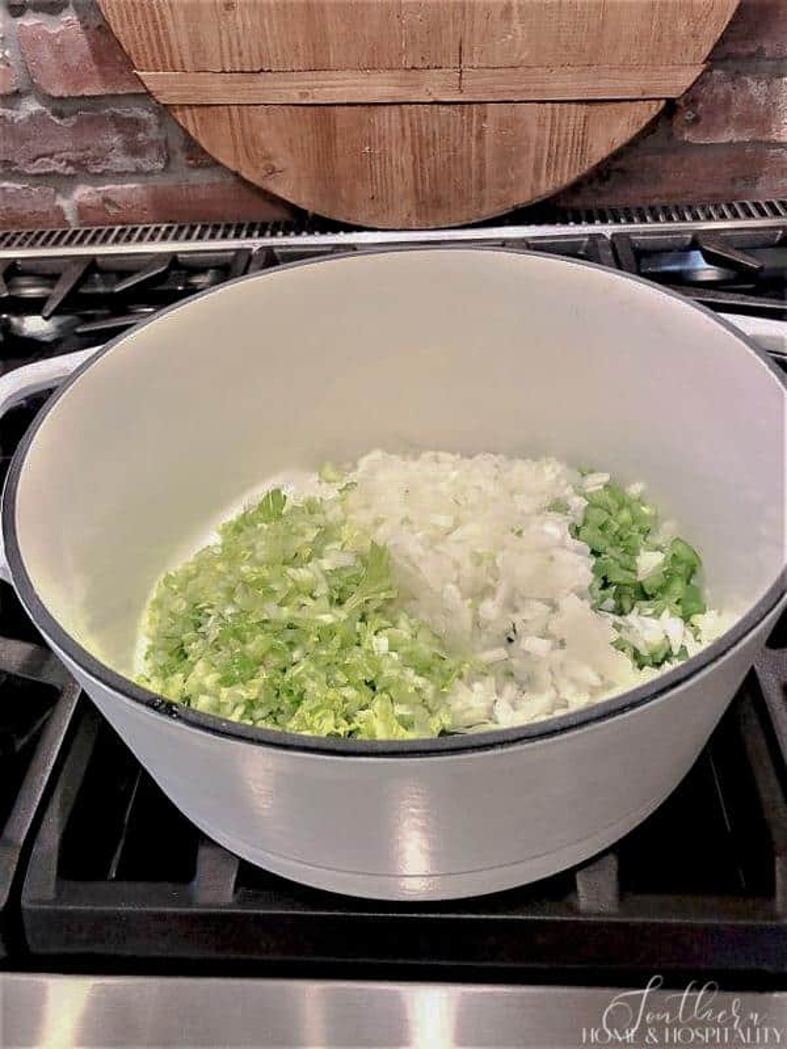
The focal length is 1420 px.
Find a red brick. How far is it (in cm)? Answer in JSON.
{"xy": [177, 202], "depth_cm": 108.6}
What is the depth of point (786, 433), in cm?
73.0
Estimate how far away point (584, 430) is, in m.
0.889
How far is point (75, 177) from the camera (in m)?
1.081
